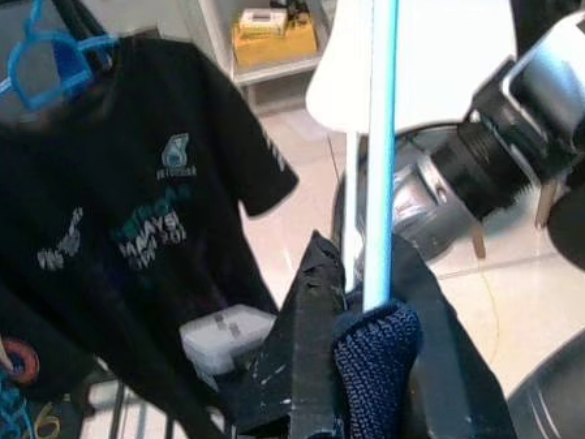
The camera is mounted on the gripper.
depth from camera for the spot at pixel (318, 250) -> about 9.3 cm
Is the spot at pixel (369, 425) set back farther from the camera than the spot at pixel (48, 245)? Write 1 for yes and 0 for no. -> 0
Can you tell how far the spot at pixel (392, 420) is from the camera? -> about 6.3 cm
